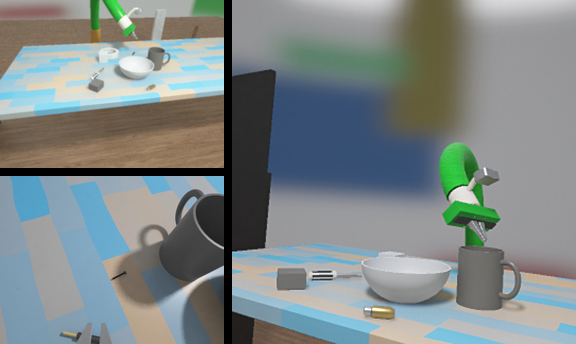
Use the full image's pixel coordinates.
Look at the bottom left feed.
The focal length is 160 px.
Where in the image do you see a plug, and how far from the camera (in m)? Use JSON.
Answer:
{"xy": [93, 338], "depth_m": 0.201}

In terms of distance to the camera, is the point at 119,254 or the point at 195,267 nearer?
the point at 195,267

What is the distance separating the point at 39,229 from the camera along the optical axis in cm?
26.2

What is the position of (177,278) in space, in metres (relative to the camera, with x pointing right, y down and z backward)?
(0.103, 0.029, -0.257)

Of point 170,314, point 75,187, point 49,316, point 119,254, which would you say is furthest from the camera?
point 75,187

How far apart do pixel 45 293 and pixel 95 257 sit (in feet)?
0.287

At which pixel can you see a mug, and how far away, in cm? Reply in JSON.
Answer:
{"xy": [191, 242], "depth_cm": 19.2}

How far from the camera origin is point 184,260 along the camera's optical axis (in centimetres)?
21.6

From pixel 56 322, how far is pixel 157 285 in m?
0.151

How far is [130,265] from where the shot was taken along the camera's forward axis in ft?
0.842

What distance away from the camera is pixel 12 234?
25.2 cm

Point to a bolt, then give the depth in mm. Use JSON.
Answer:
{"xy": [120, 275], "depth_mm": 244}

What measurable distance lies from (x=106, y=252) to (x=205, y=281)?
16.4 cm

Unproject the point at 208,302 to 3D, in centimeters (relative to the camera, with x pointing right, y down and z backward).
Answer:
(14.6, 6.4, -24.9)

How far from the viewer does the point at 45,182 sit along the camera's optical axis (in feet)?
0.996

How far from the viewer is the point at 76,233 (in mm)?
267

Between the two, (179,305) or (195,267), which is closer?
(195,267)

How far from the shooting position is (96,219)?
0.284 metres

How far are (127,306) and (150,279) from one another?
0.056 m

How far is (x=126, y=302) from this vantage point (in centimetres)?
23.3
